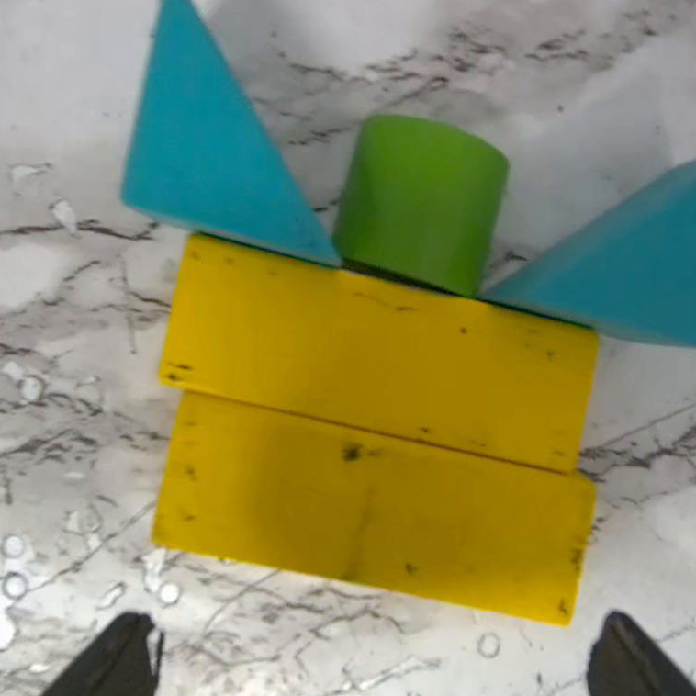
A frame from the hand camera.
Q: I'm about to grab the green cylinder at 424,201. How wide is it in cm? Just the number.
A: 3.4
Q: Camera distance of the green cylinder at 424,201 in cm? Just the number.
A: 12.8
